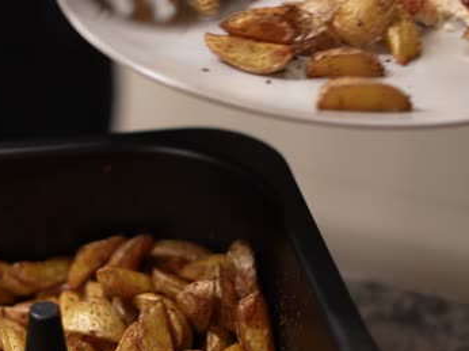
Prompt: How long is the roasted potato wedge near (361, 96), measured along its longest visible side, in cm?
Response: 5.3

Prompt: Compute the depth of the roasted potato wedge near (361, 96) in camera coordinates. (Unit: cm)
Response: 78.9

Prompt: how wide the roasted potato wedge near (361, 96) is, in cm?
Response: 1.8

